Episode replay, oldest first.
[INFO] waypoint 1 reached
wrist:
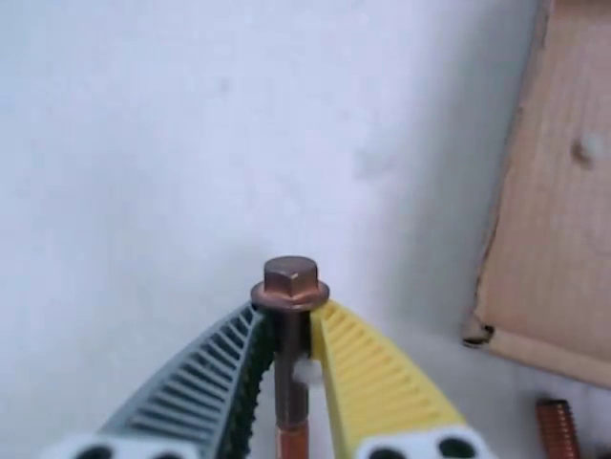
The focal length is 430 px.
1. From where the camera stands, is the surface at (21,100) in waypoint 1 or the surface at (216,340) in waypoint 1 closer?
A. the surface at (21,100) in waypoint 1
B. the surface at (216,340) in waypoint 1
B
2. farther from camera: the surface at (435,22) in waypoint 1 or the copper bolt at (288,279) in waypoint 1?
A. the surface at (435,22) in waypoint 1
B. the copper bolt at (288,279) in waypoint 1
A
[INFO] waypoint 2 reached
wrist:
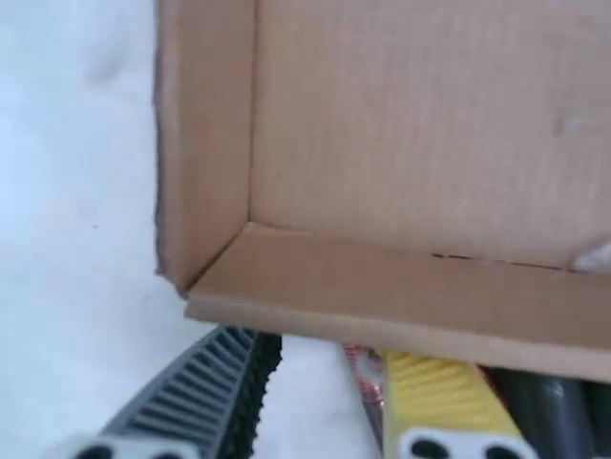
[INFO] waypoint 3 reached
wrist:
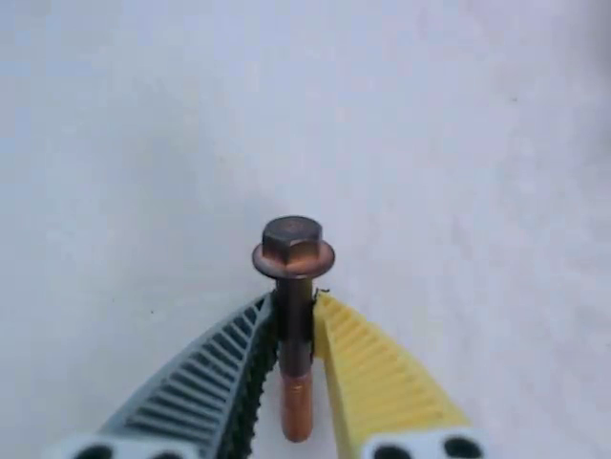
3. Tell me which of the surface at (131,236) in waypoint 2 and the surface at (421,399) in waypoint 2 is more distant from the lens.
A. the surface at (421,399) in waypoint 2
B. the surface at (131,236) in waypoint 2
B
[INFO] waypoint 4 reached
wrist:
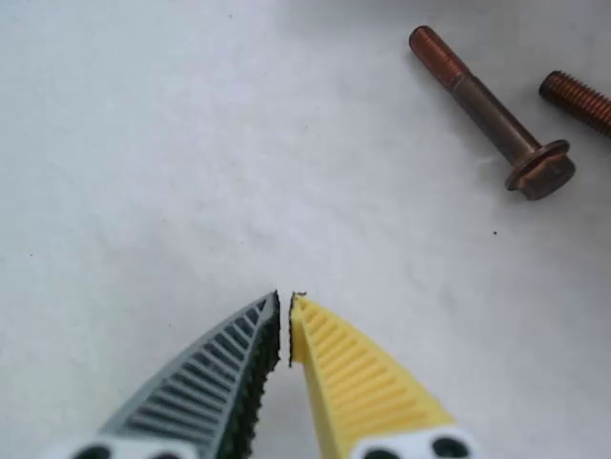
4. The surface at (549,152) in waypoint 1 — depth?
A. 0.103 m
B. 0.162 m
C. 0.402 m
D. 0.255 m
B
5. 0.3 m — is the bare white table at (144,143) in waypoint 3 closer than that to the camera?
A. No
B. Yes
B
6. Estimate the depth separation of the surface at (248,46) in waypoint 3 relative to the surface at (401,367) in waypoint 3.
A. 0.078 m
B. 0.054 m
A
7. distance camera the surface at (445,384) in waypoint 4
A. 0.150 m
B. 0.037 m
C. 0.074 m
A
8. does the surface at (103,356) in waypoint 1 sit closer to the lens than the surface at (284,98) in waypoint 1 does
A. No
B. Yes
B
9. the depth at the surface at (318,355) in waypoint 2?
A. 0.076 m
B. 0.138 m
B
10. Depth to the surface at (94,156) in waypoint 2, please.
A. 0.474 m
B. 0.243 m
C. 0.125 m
C
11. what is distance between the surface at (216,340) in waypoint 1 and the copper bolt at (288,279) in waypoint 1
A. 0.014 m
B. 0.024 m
B
